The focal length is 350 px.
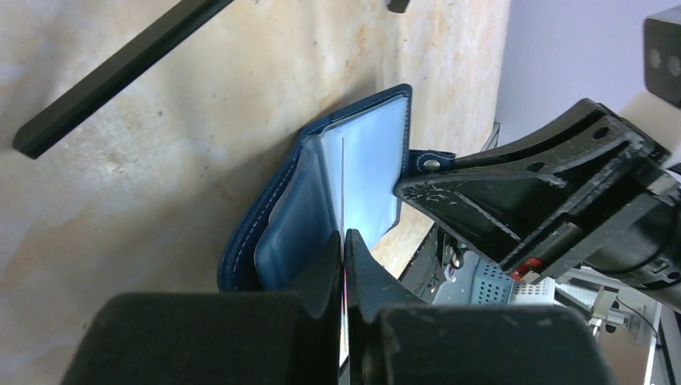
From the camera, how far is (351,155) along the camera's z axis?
0.533ft

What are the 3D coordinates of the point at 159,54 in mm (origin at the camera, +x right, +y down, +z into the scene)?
(-37, -28, 69)

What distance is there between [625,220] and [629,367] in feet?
3.230

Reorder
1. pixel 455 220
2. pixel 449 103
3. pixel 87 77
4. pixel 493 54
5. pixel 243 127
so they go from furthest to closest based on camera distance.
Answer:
1. pixel 493 54
2. pixel 449 103
3. pixel 455 220
4. pixel 243 127
5. pixel 87 77

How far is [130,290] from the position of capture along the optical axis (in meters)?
0.097

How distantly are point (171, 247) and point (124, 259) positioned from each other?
0.55 inches

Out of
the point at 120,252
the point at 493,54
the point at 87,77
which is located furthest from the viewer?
the point at 493,54

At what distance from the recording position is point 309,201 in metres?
0.129

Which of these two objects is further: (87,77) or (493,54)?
(493,54)

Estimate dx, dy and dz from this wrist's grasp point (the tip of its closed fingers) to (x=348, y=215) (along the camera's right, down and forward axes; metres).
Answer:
(0.001, -0.008, 0.022)

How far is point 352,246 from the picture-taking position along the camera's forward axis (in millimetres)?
119

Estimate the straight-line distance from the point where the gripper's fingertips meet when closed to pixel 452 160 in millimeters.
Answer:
102

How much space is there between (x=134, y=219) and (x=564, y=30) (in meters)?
0.717

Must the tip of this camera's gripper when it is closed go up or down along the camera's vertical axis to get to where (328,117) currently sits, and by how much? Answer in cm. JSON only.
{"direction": "up", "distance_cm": 5.3}

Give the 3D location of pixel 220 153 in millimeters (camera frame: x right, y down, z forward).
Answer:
(-42, -13, 115)

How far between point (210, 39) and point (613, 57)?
699 millimetres

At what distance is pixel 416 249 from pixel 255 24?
0.285 m

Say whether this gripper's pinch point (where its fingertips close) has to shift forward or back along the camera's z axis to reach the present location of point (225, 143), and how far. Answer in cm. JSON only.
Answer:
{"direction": "back", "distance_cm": 3.3}

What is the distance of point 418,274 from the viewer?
0.372 meters

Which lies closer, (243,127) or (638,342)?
(243,127)

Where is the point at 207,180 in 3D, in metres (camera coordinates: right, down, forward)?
(-0.045, -0.004, 0.113)

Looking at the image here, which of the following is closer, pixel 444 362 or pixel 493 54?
pixel 444 362

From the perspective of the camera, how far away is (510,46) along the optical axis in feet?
2.099

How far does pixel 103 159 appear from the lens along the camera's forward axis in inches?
3.32

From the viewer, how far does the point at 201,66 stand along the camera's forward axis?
0.103 metres

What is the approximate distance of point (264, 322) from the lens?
0.107 feet

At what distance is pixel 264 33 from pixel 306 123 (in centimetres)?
4.2
